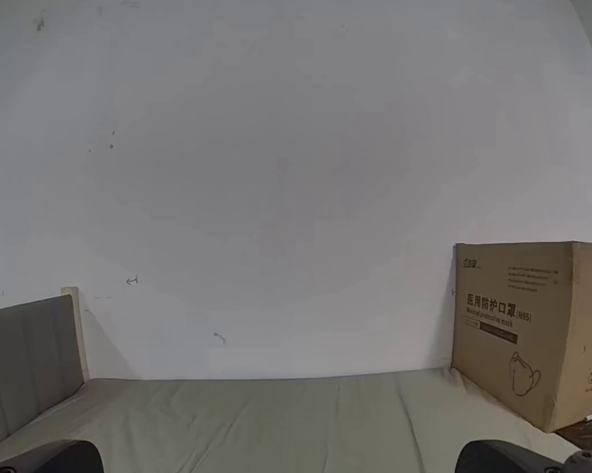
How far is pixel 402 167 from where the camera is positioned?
1.208 metres

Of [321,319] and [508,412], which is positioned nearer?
[508,412]

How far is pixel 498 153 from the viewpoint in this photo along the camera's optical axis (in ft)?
4.062

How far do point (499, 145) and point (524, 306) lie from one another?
0.800 metres

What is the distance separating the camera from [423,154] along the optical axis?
1217 mm

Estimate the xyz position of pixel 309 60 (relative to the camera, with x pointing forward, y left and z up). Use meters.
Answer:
(1.216, -0.060, 0.724)

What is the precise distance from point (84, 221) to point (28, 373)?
631 millimetres

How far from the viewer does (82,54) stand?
1163mm

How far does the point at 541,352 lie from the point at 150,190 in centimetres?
138.0

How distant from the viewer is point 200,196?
1152 mm

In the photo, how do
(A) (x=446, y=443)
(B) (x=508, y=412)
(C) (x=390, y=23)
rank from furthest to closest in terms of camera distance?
(C) (x=390, y=23)
(B) (x=508, y=412)
(A) (x=446, y=443)

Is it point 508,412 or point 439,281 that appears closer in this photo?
point 508,412

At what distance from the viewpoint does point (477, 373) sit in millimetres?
967

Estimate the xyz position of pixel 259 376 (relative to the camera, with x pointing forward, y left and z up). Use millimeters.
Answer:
(1117, 134, -519)

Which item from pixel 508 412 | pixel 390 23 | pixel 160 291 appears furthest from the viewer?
pixel 390 23

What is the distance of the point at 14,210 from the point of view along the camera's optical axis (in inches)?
42.97

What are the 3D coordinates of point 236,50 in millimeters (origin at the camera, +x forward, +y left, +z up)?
(1202, 228, 780)

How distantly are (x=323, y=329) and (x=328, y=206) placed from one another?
1.477ft

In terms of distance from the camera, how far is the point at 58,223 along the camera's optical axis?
3.625 feet

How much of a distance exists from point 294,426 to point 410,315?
0.653 meters

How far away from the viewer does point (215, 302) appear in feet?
3.700

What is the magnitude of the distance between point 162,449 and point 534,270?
108.0cm

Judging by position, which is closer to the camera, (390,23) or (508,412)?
(508,412)
